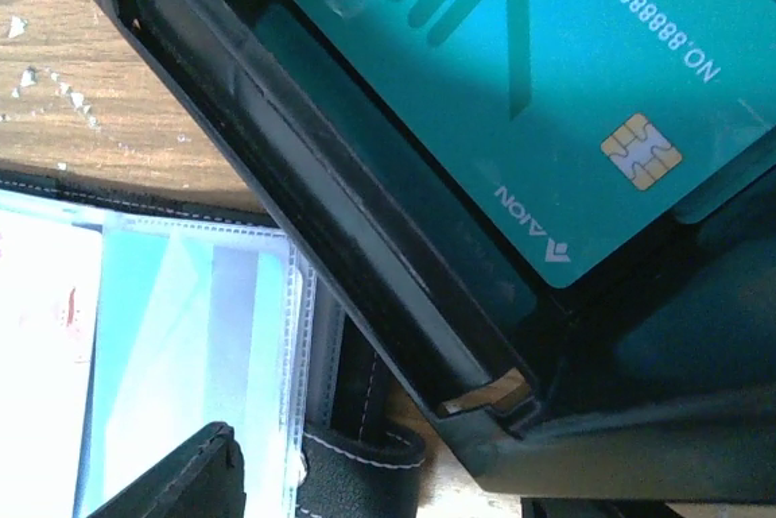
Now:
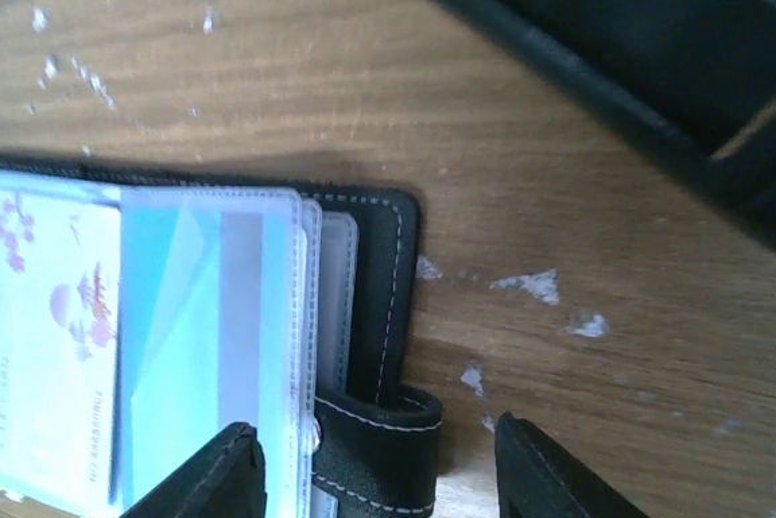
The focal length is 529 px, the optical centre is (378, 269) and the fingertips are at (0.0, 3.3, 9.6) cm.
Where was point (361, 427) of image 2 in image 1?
[349, 463]
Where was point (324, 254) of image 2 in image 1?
[318, 295]
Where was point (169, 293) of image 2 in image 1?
[153, 322]
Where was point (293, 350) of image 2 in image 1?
[282, 386]
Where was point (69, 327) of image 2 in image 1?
[37, 347]
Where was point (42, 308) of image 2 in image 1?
[7, 327]
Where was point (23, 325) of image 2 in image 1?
out of view
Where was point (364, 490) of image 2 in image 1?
out of view
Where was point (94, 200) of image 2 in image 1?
[73, 222]
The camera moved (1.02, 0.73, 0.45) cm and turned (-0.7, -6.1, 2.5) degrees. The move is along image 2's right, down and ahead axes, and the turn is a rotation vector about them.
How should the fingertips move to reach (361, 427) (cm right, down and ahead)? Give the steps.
In image 1: (349, 463)
Lens distortion: small
Without the rotation = (349, 463) rotated by (0.7, 6.1, -2.5) degrees = (414, 456)
Disparity in x = 414 - 361 = 53 px
Pixels from centre = 414 - 378 = 36 px
Depth = (focal length * move right - pixels from centre * move ahead) / disparity = (529 * 1.02 - 36 * 0.45) / 53 = (539.58 - 16.2) / 53 = 523.38 / 53 = 9.9 cm
Right of the camera = (x - centre x) * depth / focal length = (361 - 378) * 9.9 / 529 = -0.3 cm
Down from the camera = (y - centre y) * depth / focal length = (427 - 269) * 9.9 / 529 = 3.0 cm
From the fingertips = (right, down, depth) - fingertips = (-0.3, 3.0, 9.9) - (0.0, 3.3, 9.6) = (-0.3, -0.3, 0.3) cm
Would closing now pinch that exact spot? yes
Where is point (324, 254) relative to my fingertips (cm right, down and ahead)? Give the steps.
In image 1: (318, 295)
Lens distortion: small
Without the rotation = (318, 295) rotated by (0.7, 6.1, -2.5) degrees = (376, 290)
Disparity in x = 376 - 324 = 52 px
Pixels from centre = 376 - 378 = -2 px
Depth = (focal length * move right - pixels from centre * move ahead) / disparity = (529 * 1.02 - (-2) * 0.45) / 52 = (539.58 - (-0.9)) / 52 = 540.48 / 52 = 10.4 cm
Right of the camera = (x - centre x) * depth / focal length = (324 - 378) * 10.4 / 529 = -1.1 cm
Down from the camera = (y - centre y) * depth / focal length = (254 - 269) * 10.4 / 529 = -0.3 cm
From the fingertips = (right, down, depth) - fingertips = (-1.1, -0.3, 10.4) - (0.0, 3.3, 9.6) = (-1.1, -3.6, 0.8) cm
Would closing now pinch that exact spot? no
